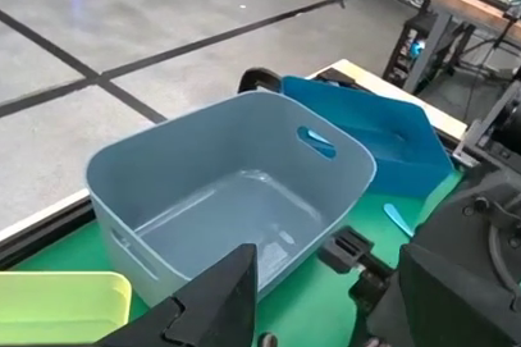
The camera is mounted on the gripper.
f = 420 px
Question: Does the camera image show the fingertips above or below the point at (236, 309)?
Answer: above

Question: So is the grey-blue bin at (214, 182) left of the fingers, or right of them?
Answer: left

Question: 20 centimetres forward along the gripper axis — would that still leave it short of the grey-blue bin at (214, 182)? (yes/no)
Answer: yes

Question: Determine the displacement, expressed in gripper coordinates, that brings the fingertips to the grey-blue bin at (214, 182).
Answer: 11.0 centimetres left, then 11.6 centimetres down, then 40.7 centimetres forward

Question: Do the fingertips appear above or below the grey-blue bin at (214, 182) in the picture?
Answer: below

